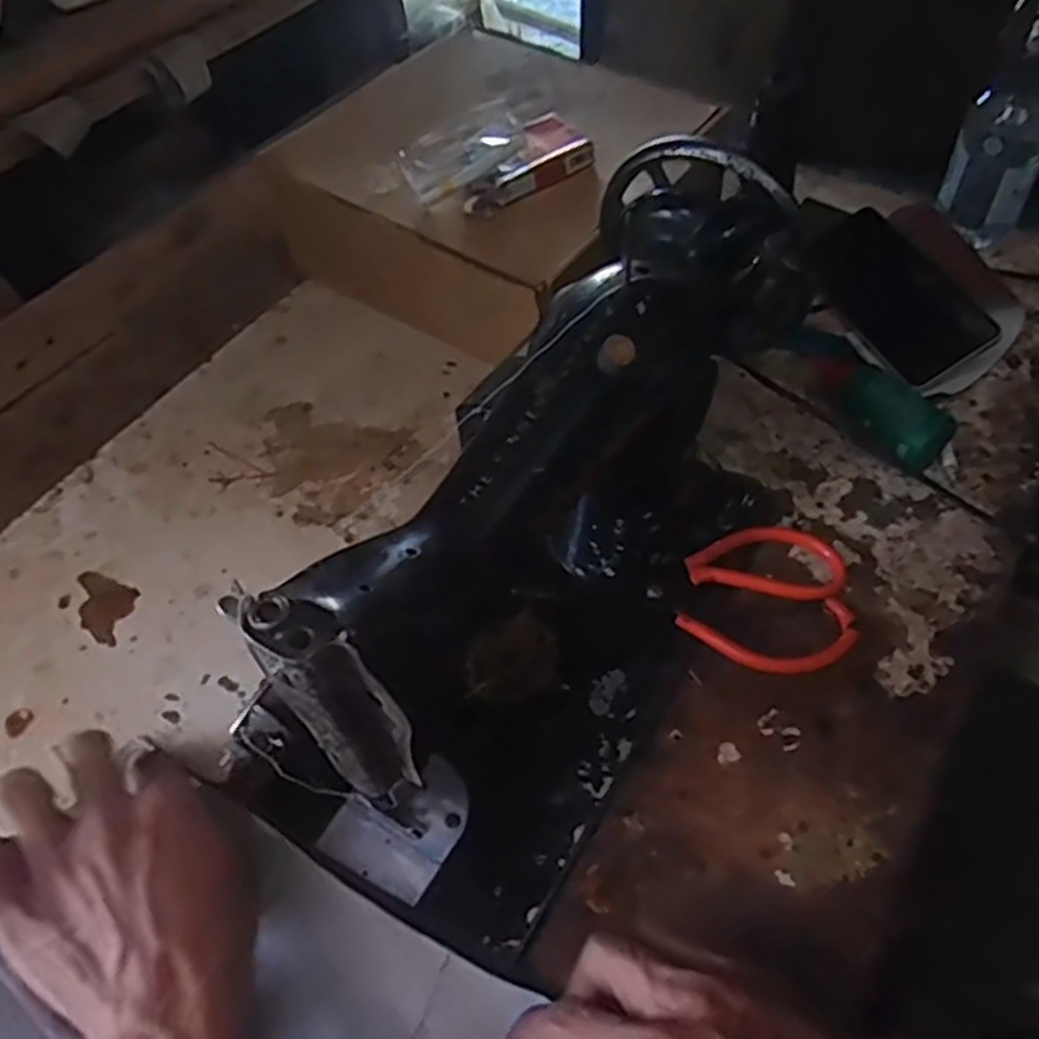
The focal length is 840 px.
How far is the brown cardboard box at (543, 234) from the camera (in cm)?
66.6
